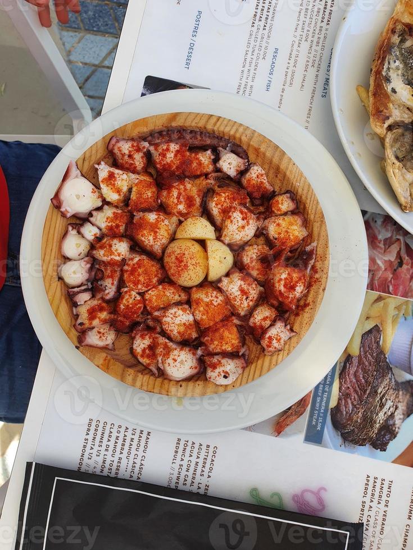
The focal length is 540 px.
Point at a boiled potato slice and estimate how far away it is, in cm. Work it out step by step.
Position in the image: (185, 262)
Edge pixels: (176, 239), (195, 284)
Span in the image = sqrt((195 - 176)**2 + (284 - 239)**2) = 49 px
Actual span ~ 3.8 cm
Distance from the camera = focal length * actual span / span in the image = 540 * 3.8 / 49 = 41.9 cm
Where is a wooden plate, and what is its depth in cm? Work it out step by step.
Position in the image: (275, 175)
Edge pixels: (91, 360), (286, 155)
Span in the image = sqrt((286 - 91)**2 + (360 - 155)**2) = 283 px
Actual span ~ 22.6 cm
Distance from the camera = focal length * actual span / span in the image = 540 * 22.6 / 283 = 43.1 cm
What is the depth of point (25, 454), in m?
0.474
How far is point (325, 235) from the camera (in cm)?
43.0
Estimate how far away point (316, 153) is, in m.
0.440
